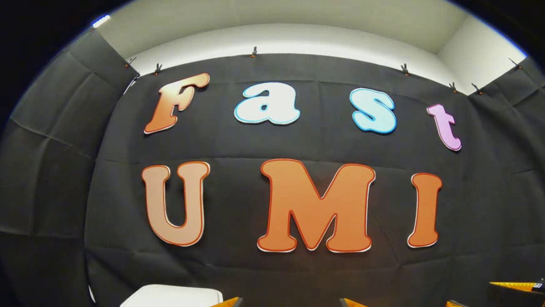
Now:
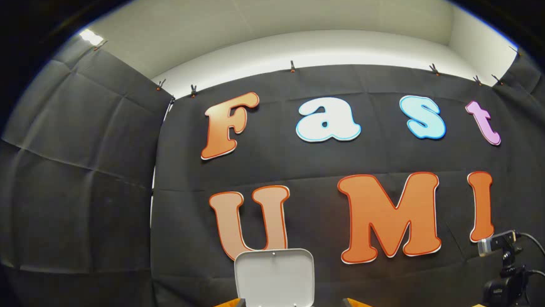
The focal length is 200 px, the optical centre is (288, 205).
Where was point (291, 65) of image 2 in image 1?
[254, 50]
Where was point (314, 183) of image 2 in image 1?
[240, 163]
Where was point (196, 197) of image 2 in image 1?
[132, 170]
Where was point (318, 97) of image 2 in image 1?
[267, 81]
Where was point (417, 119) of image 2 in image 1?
[365, 111]
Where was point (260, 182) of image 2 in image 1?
[188, 158]
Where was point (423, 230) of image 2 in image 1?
[350, 226]
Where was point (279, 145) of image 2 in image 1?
[215, 124]
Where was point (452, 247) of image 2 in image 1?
[385, 249]
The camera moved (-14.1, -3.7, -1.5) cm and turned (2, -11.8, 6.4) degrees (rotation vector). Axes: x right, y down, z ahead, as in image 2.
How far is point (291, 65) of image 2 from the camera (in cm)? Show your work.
In image 1: (254, 50)
Lens distortion: too large to triangulate
Estimated depth ≈ 88.2 cm
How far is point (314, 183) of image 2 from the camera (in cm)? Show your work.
In image 1: (240, 163)
Lens distortion: too large to triangulate
Estimated depth ≈ 70.3 cm
